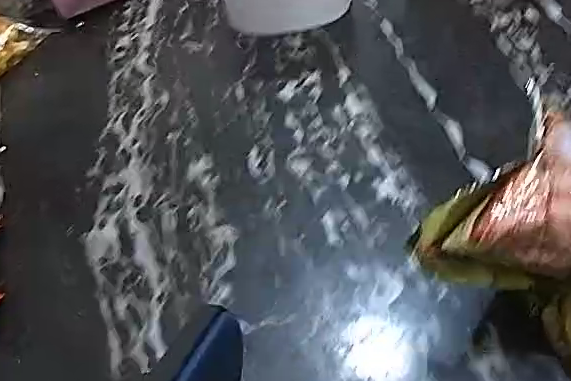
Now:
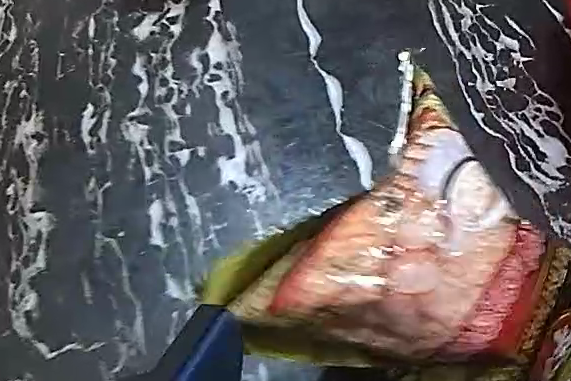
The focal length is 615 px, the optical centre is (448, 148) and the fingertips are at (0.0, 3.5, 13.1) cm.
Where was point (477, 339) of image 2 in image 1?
out of view
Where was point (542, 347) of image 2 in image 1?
out of view
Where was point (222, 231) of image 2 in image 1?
[387, 229]
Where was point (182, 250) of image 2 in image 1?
[356, 244]
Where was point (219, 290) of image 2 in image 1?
[432, 233]
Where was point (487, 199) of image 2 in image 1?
out of view
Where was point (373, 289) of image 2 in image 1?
[540, 218]
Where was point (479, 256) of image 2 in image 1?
out of view
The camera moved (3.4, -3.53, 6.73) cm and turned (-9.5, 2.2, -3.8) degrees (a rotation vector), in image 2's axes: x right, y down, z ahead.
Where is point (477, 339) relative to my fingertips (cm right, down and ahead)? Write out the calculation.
Same point in image 1: out of view, so can't triangulate
Estimated depth ≈ 11.5 cm
Right of the camera = (x − centre x) × depth / focal length = (477 − 448) × 11.5 / 615 = 0.5 cm
Down from the camera = (y − centre y) × depth / focal length = (339 − 148) × 11.5 / 615 = 3.6 cm
From the fingertips = (right, down, depth) − fingertips = (0.5, 3.6, 11.5) − (0.0, 3.5, 13.1) = (0.5, 0.1, -1.6) cm
If I closed now, would that point be between the fingertips? yes
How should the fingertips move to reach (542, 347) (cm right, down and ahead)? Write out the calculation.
Same point in image 1: out of view, so can't triangulate
Estimated depth ≈ 12.9 cm
Right of the camera ≈ 2.1 cm
Down from the camera ≈ 4.4 cm
From the fingertips = (right, down, depth) − fingertips = (2.1, 4.4, 12.9) − (0.0, 3.5, 13.1) = (2.1, 0.9, -0.2) cm
If I closed now, would that point be between the fingertips? maybe
